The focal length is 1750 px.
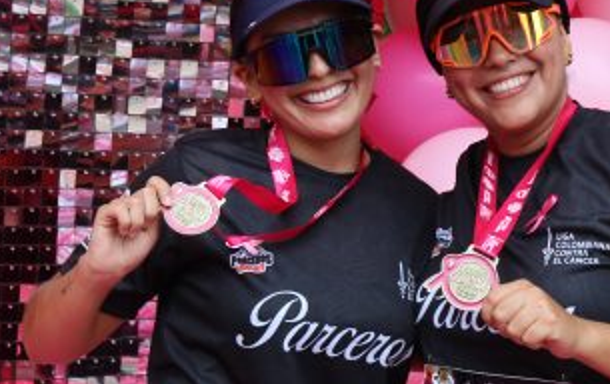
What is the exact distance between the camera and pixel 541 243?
2.34m

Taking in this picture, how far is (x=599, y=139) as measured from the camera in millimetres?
2383

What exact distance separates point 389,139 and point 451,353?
1.33 meters

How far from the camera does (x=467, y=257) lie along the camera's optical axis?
224 centimetres

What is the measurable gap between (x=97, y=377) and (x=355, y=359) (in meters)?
1.61

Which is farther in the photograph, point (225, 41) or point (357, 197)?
point (225, 41)

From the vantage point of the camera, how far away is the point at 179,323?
97.1 inches

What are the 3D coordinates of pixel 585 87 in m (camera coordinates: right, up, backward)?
(0.56, 0.21, -3.48)

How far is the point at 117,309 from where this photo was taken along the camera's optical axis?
249 cm

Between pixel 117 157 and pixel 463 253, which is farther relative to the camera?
pixel 117 157

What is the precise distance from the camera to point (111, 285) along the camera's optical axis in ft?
7.92

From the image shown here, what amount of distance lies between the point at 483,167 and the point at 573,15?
1413mm

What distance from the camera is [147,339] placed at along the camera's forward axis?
3.97 m

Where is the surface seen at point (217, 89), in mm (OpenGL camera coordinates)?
(-198, 232, -3945)

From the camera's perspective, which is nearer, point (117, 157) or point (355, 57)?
point (355, 57)

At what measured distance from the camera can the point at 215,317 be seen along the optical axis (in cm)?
242

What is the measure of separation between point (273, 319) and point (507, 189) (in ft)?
1.21

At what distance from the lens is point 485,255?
7.53 feet

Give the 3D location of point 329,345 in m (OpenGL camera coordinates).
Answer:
(0.03, -0.21, -2.39)

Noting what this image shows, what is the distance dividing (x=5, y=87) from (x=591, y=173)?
1.73m

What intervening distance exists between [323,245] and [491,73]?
33 centimetres
